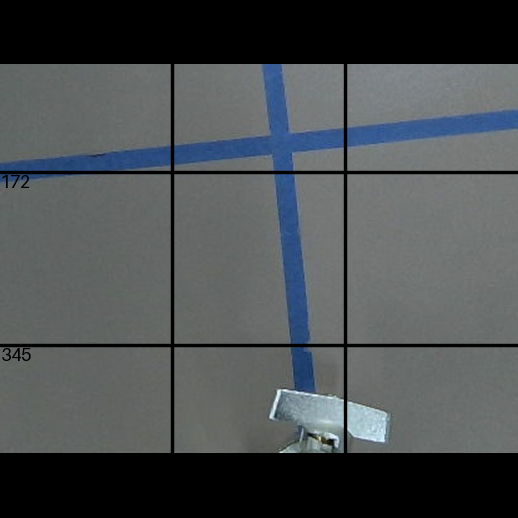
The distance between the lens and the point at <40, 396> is 28.9 cm.
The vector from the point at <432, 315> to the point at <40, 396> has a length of 19.8 cm.
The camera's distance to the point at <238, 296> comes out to 28.8 cm.
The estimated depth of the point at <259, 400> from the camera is 28.2 cm.
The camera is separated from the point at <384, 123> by 29.1 cm.
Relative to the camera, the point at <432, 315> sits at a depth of 28.1 cm.
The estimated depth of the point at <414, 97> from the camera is 29.2 cm.
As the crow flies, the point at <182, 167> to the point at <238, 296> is 7.2 cm.
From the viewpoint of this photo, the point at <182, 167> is 29.6 cm away.
